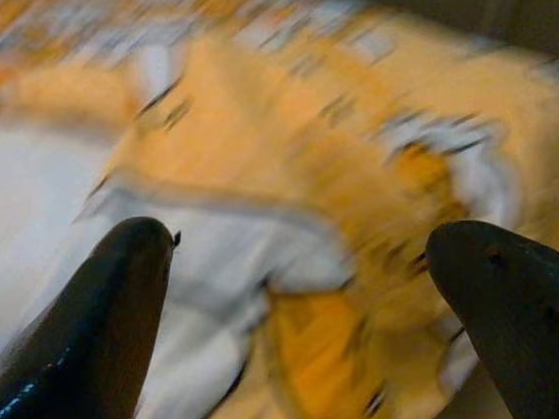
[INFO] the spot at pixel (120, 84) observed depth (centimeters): 45.2
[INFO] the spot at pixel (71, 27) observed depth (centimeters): 76.5
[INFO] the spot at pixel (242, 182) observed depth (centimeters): 31.8
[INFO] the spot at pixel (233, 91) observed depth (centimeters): 36.0
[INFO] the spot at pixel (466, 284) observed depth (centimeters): 8.9
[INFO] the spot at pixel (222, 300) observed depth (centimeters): 29.9
